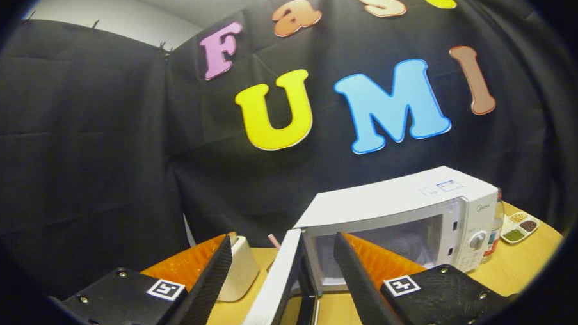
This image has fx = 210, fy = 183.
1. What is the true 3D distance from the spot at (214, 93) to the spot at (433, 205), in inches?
36.9
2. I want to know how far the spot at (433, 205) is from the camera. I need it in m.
0.286
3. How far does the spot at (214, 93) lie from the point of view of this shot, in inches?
34.2
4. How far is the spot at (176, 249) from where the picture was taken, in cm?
78.1
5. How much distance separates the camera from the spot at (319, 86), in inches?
27.7
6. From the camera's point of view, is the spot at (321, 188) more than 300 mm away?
Yes.
